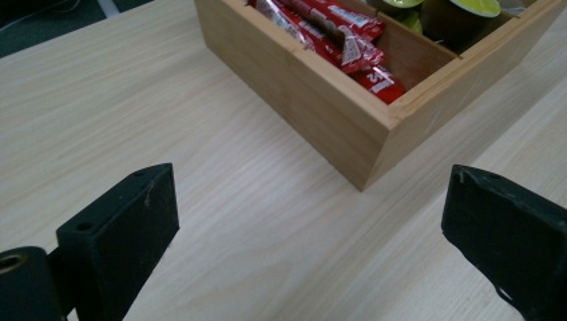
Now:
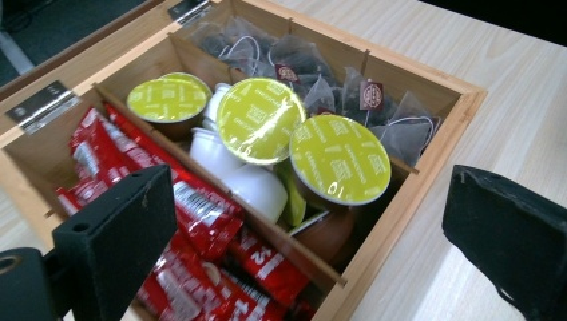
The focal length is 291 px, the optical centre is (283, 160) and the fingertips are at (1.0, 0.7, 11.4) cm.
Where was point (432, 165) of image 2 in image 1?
[530, 16]
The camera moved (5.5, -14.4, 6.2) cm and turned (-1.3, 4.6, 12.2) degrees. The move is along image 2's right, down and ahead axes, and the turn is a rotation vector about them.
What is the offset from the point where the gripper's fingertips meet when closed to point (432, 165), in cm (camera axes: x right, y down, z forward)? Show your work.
In image 1: (530, 16)
Lens distortion: small
With the camera's turn undone = (530, 16) rotated by (1.3, -4.6, -12.2) degrees = (461, -28)
Parallax in y = -28 - 165 = -193 px
Pixels from centre = -28 - 160 = -188 px
Depth = (focal length * move down - pixels from centre * move ahead) / parallax = (291 * (-14.4) - (-188) * 6.2) / (-193) = (-4190.4 - (-1165.6)) / (-193) = -3024.8 / (-193) = 15.7 cm
Right of the camera = (x - centre x) * depth / focal length = (432 - 283) * 15.7 / 291 = 8.0 cm
Down from the camera = (y - centre y) * depth / focal length = (165 - 160) * 15.7 / 291 = 0.3 cm
From the fingertips = (right, down, depth) - fingertips = (8.0, 0.3, 15.7) - (1.0, 0.7, 11.4) = (7.0, -0.4, 4.3) cm
Would the fingertips close on that exact spot? no
